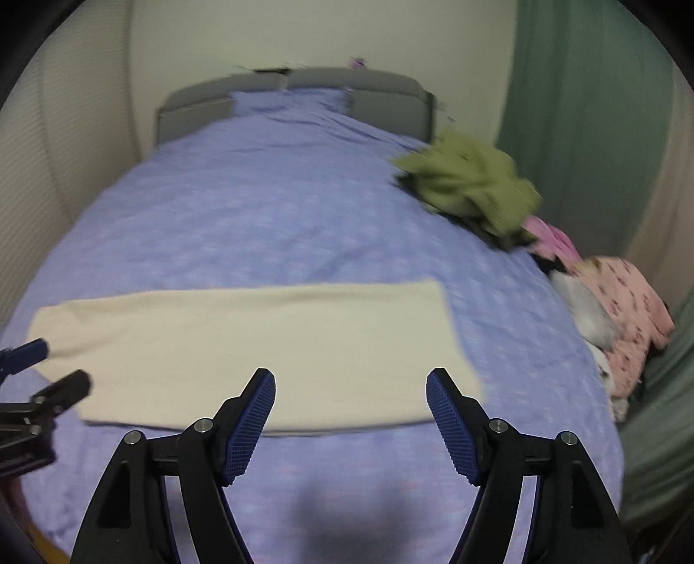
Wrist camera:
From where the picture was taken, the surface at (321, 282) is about forty-seven centimetres away.
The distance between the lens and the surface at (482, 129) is one hundred fifty-nine centimetres.
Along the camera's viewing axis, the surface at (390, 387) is thirty-five centimetres out.
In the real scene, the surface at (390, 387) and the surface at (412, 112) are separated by one hundred sixty centimetres, point to point.
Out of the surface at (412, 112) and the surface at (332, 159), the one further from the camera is the surface at (412, 112).
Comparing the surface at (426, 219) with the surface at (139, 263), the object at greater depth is the surface at (426, 219).
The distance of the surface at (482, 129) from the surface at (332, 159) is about one hundred fifty-one centimetres.
